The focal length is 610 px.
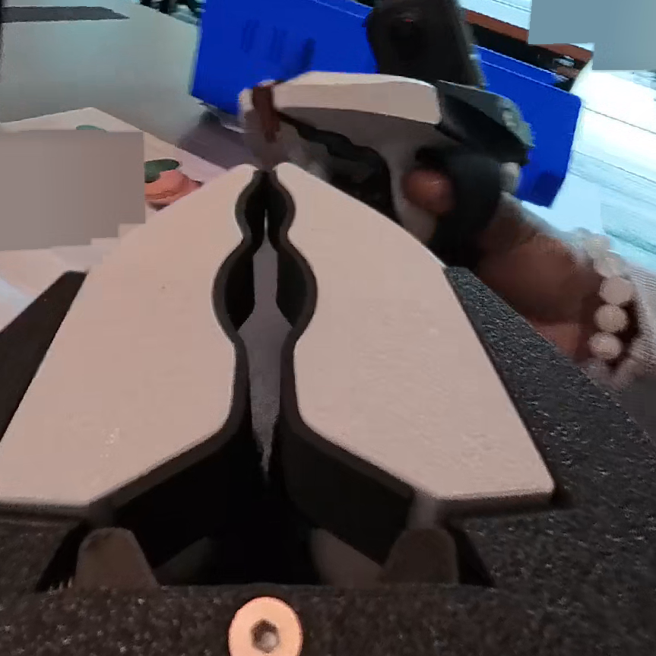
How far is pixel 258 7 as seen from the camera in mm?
402

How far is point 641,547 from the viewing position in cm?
6.8

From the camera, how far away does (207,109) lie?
48.8 cm

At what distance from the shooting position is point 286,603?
57mm

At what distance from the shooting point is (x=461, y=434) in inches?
2.98

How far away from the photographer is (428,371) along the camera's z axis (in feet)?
0.270

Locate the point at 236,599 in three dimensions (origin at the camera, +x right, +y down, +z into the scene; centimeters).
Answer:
(-0.8, 2.2, 5.7)

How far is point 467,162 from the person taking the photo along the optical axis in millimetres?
197

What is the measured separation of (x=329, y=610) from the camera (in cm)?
5.7

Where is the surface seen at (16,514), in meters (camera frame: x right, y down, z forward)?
(-0.033, 0.018, 0.065)

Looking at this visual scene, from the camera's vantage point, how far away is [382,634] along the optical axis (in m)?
0.056
